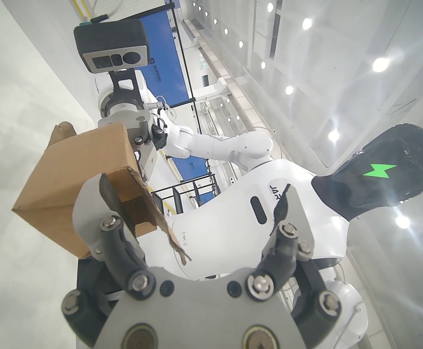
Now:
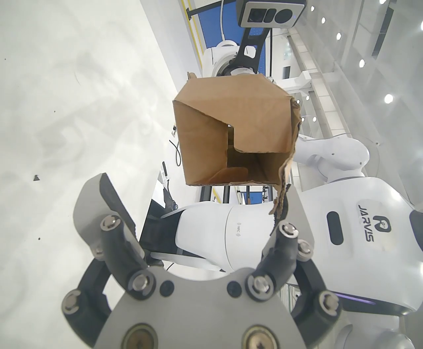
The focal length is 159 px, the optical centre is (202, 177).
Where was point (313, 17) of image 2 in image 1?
[217, 28]
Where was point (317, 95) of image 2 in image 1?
[235, 97]
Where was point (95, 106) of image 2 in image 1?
out of view
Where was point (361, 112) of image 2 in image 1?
[271, 105]
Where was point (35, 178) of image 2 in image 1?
out of view
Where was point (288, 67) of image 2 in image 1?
[206, 76]
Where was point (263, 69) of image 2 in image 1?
[183, 80]
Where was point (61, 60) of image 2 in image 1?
out of view
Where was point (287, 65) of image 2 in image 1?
[204, 74]
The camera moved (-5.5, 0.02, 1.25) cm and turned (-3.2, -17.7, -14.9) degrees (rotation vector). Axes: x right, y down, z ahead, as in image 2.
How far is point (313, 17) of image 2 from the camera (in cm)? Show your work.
Same point in image 1: (217, 28)
Lens distortion: too large to triangulate
Depth by eye ~ 444.0 cm
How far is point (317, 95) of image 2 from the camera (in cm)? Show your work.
Same point in image 1: (235, 97)
Lens distortion: too large to triangulate
Depth by eye ~ 453.1 cm
